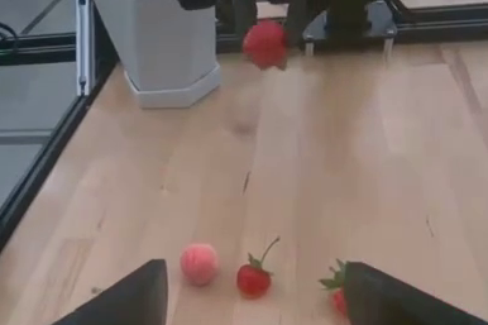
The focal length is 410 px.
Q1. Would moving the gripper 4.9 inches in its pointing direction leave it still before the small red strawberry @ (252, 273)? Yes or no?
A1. Yes

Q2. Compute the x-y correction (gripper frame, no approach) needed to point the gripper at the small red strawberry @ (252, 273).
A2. 0.6 inches right and 3.8 inches down

